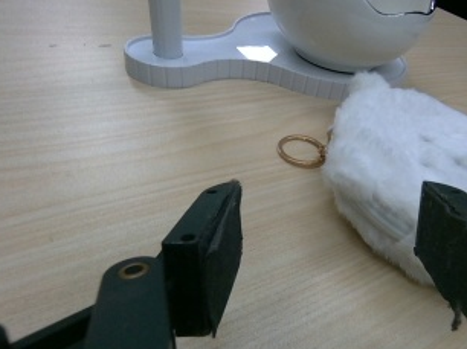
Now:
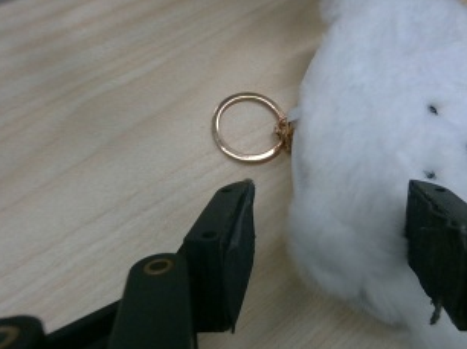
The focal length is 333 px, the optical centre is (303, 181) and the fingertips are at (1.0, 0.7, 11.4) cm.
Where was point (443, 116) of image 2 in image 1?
[433, 142]
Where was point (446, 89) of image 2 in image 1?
[434, 132]
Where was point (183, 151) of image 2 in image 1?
[256, 152]
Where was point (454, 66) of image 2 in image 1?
[437, 125]
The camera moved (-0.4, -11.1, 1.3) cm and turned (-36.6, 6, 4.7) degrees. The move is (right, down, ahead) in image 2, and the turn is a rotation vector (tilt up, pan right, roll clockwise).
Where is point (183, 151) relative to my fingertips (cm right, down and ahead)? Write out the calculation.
In image 1: (256, 152)
Lens distortion: small
Without the rotation = (256, 152) rotated by (36.6, -6, -4.7) degrees = (182, -111)
Parallax in y = -111 - 151 = -262 px
Pixels from centre = -111 - 181 = -292 px
Depth = (focal length · move down - pixels from centre · move ahead) / parallax = (333 · (-11.1) - (-292) · 1.3) / (-262) = (-3696.3 - (-379.6)) / (-262) = -3316.7 / (-262) = 12.7 cm
Right of the camera = (x - centre x) · depth / focal length = (183 - 303) · 12.7 / 333 = -4.6 cm
Down from the camera = (y - centre y) · depth / focal length = (151 - 181) · 12.7 / 333 = -1.1 cm
Offset = (right, down, depth) - fingertips = (-4.6, -1.1, 12.7) - (1.0, 0.7, 11.4) = (-5.6, -1.8, 1.3) cm
Between the fingers? no
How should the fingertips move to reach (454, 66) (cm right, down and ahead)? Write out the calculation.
In image 1: (437, 125)
Lens distortion: small
Without the rotation = (437, 125) rotated by (36.6, -6, -4.7) degrees = (426, -171)
Parallax in y = -171 - 66 = -237 px
Pixels from centre = -171 - 181 = -352 px
Depth = (focal length · move down - pixels from centre · move ahead) / parallax = (333 · (-11.1) - (-352) · 1.3) / (-237) = (-3696.3 - (-457.6)) / (-237) = -3238.7 / (-237) = 13.7 cm
Right of the camera = (x - centre x) · depth / focal length = (454 - 303) · 13.7 / 333 = 6.2 cm
Down from the camera = (y - centre y) · depth / focal length = (66 - 181) · 13.7 / 333 = -4.7 cm
Offset = (right, down, depth) - fingertips = (6.2, -4.7, 13.7) - (1.0, 0.7, 11.4) = (5.2, -5.4, 2.3) cm
Between the fingers? no
